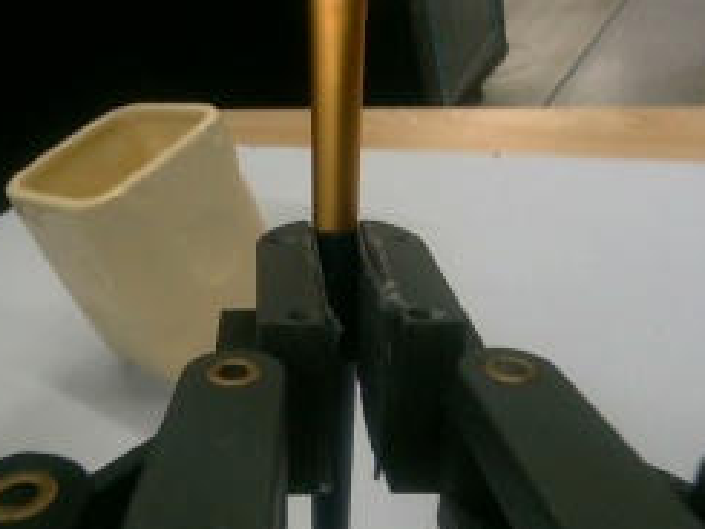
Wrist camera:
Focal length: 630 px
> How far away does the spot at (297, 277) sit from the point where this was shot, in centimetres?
roughly 8.2 centimetres
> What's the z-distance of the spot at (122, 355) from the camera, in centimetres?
roughly 31.0 centimetres
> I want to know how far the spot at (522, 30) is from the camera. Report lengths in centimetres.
roughly 251.0 centimetres
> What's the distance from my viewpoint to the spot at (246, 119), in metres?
roughly 0.603 metres
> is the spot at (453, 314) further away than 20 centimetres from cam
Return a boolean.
false
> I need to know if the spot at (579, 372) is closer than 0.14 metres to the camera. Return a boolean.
false
